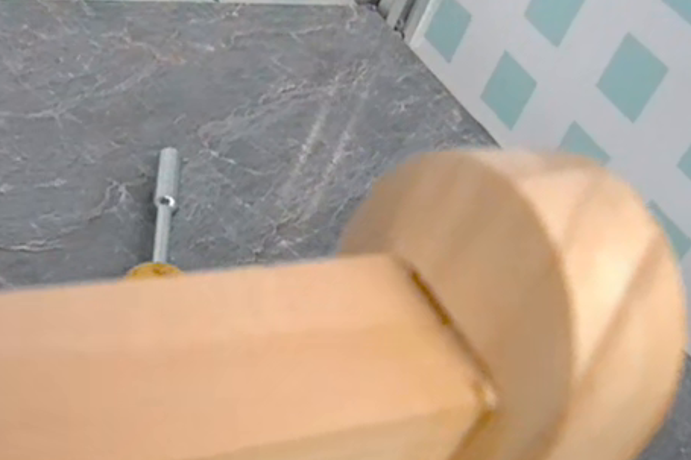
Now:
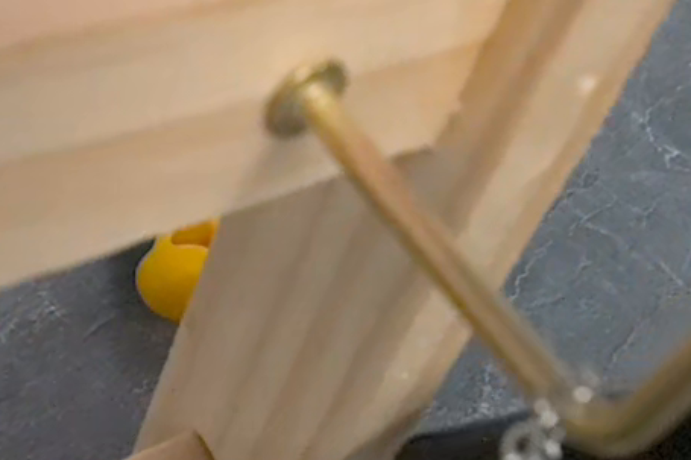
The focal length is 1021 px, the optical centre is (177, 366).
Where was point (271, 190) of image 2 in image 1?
out of view
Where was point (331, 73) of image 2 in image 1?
out of view
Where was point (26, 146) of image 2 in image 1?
out of view
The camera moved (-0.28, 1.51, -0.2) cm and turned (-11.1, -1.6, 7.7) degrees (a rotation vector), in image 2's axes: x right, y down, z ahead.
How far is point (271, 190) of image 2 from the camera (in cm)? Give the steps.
Match in image 1: out of view, so can't triangulate
Depth by eye ≈ 8.2 cm
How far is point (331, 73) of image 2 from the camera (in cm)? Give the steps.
Match in image 1: out of view, so can't triangulate
Depth by eye ≈ 7.3 cm
